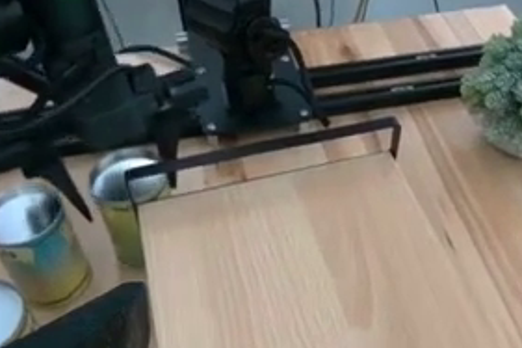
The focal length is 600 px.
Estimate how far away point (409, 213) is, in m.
0.430
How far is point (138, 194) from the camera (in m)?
0.439
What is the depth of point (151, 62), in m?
0.806
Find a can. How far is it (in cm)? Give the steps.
Pixel: (28, 231)
Edges: (11, 190), (58, 302)
Size in pixels = sqrt((58 - 11)**2 + (302 - 190)**2) = 121 px
Real size ~ 10.7 cm
Depth = focal length * real size / size in pixels = 600 * 10.7 / 121 = 53.1 cm
